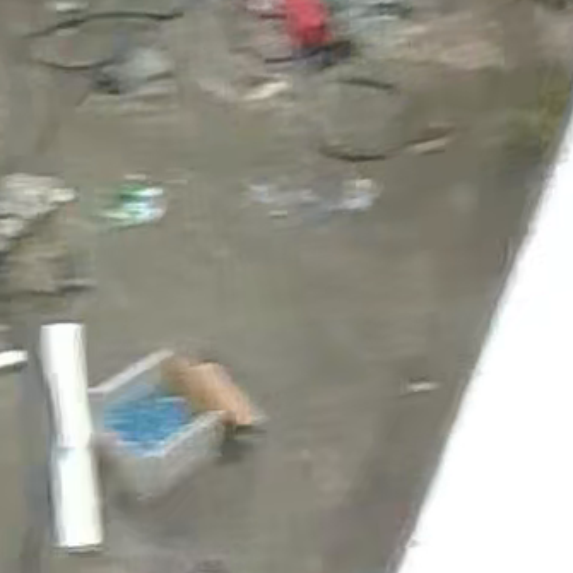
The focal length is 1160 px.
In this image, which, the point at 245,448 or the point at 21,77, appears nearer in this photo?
the point at 245,448

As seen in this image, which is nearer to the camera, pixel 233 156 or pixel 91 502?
pixel 91 502

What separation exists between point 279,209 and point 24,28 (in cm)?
57.9

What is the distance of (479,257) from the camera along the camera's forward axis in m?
1.829

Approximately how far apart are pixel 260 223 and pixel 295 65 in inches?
14.06

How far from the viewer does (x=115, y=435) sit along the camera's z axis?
1507mm

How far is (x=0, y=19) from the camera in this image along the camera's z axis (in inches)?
81.07

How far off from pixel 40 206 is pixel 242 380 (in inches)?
16.64

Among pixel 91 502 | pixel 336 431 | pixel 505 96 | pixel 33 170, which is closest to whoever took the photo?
pixel 91 502

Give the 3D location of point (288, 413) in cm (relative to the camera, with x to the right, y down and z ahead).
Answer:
(0.3, 18.0, 165.3)

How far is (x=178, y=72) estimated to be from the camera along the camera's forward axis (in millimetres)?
2049

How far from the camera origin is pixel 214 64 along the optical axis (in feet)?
6.769

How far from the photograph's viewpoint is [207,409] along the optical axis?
1521 mm

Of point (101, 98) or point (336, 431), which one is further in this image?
point (101, 98)

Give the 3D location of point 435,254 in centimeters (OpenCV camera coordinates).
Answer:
(23.0, -4.9, 184.7)

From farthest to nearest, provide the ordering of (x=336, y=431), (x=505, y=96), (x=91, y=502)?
(x=505, y=96)
(x=336, y=431)
(x=91, y=502)

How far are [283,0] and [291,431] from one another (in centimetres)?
85.4

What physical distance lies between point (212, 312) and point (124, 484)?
1.177ft

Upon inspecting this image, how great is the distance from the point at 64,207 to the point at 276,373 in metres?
0.425

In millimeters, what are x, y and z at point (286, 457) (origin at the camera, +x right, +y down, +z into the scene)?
(1, 235, 1589)

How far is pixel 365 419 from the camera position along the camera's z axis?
1648 mm

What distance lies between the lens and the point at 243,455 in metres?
1.586

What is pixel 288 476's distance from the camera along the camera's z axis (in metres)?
1.567
